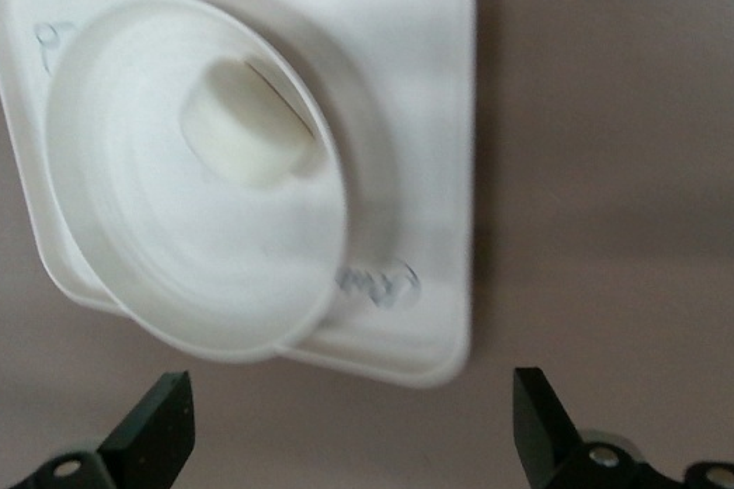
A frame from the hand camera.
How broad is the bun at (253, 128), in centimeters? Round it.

7

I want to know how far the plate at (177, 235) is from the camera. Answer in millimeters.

337

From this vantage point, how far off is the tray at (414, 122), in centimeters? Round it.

25

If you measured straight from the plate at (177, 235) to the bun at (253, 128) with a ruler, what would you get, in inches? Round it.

4

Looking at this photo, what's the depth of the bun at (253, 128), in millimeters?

276

